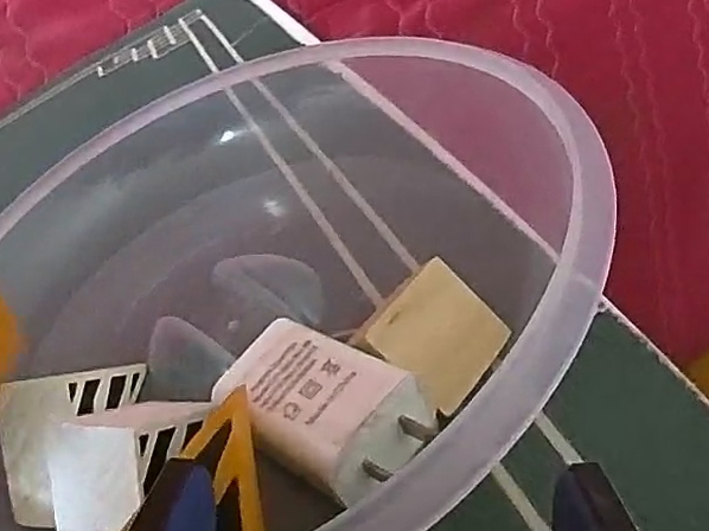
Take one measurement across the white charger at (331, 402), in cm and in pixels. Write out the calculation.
Actual size ≈ 3.0 cm
Edges: (280, 461), (372, 355)
Size in pixels = √((372 − 280)² + (461 − 355)²) = 140 px
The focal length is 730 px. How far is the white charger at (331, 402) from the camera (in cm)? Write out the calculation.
Depth = focal length × actual size / size in pixels = 730 × 3.0 / 140 = 15.6 cm
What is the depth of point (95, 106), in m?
0.419
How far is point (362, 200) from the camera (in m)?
0.245
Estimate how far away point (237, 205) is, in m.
0.266
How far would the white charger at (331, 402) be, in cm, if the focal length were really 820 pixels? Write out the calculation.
Depth = focal length × actual size / size in pixels = 820 × 3.0 / 140 = 17.6 cm
